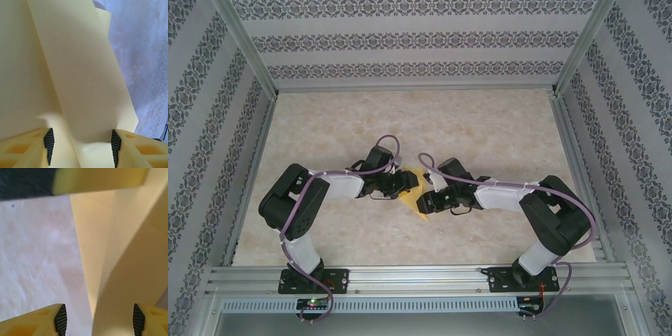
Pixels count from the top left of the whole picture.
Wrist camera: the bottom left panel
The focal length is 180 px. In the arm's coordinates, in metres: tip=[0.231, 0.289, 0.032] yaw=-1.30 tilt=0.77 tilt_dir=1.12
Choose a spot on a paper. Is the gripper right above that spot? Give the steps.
Paper: pixel (144, 271)
Where the gripper would land: (120, 302)
Gap right in the picture ≈ 0.016 m
Gap up in the picture ≈ 0.020 m
Picture right, in the arm's axes = (cos(yaw), sin(yaw)) = (cos(-1.30), sin(-1.30)) = (0.267, -0.964)
Picture up, in the arm's axes = (-sin(yaw), cos(yaw)) = (0.964, 0.267)
Move = gap right * picture right + gap up * picture up = 0.016 * (0.267, -0.964) + 0.020 * (0.964, 0.267) = (0.024, -0.010) m
Target = tip + move = (0.231, 0.289) + (0.024, -0.010) = (0.255, 0.279) m
Length of the move = sqrt(0.024^2 + (-0.010)^2) = 0.026 m
Lined up (within 0.02 m)? 0.026 >= 0.02, so no
